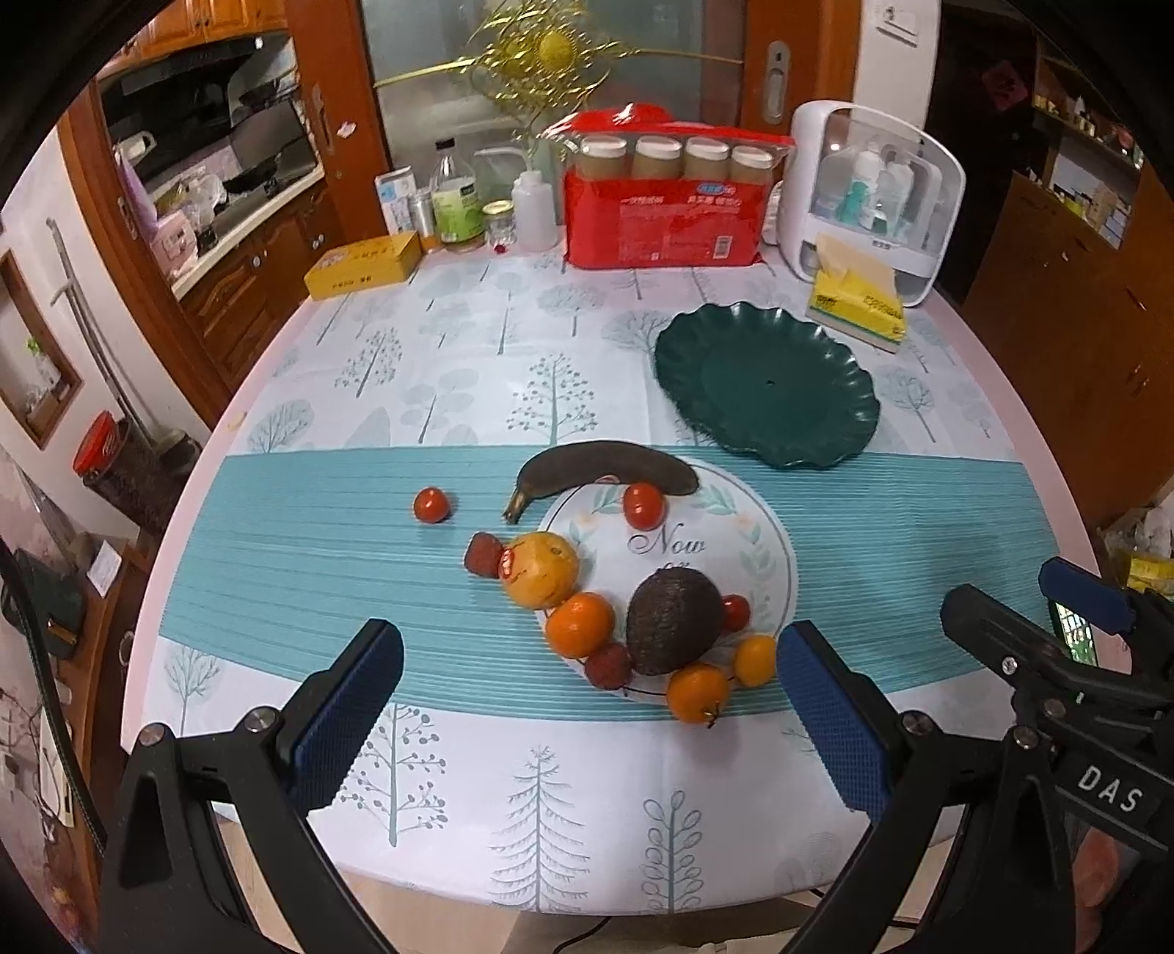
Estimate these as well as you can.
Q1. Reading the image line by line, starting at the top like a page of text, which of the yellow tissue pack at pixel (x=853, y=296) or the brown round fruit at pixel (x=609, y=667) comes later?
[A] the brown round fruit [B] the yellow tissue pack
A1. A

Q2. If a portrait-mode effect kept the foreground crisp and blurred the background, which of the brown round fruit at pixel (x=609, y=667) or the yellow tissue pack at pixel (x=853, y=296) would end up sharper?
[A] the brown round fruit [B] the yellow tissue pack
A2. A

Q3. Compared with the brown round fruit at pixel (x=609, y=667), does the yellow tissue pack at pixel (x=853, y=296) need the focus ring turned more toward infinity?
[A] yes [B] no
A3. A

Q4. Is the arm less likely to bump nearby things while moving the brown round fruit at pixel (x=609, y=667) than while moving the yellow tissue pack at pixel (x=853, y=296)?
[A] no [B] yes
A4. B

Q5. Is it false or true that the brown round fruit at pixel (x=609, y=667) lies on the side of the yellow tissue pack at pixel (x=853, y=296) opposite the right?
[A] true [B] false
A5. A

Q6. If the yellow tissue pack at pixel (x=853, y=296) were knocked directly away from the brown round fruit at pixel (x=609, y=667), would it slide toward the left or right edge of the picture?
[A] left [B] right
A6. B

